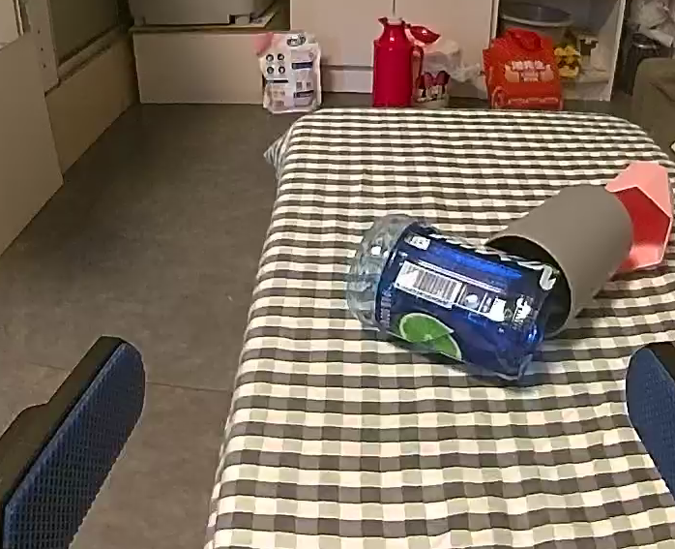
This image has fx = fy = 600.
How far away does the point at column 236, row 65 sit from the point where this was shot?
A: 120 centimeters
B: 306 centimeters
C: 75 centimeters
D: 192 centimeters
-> D
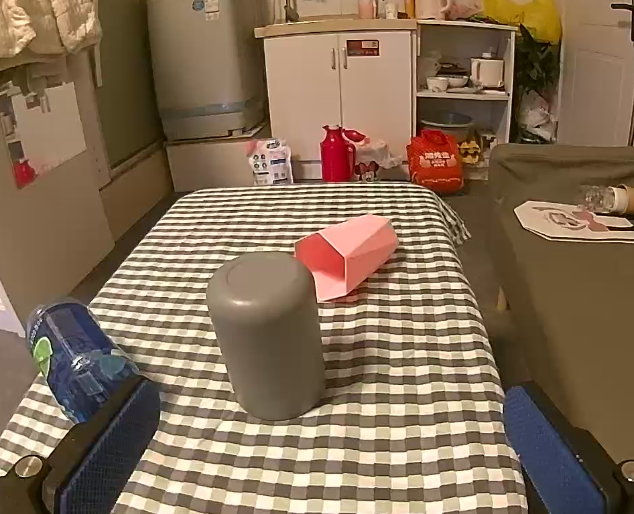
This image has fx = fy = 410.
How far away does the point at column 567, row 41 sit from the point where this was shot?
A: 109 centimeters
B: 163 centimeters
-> B
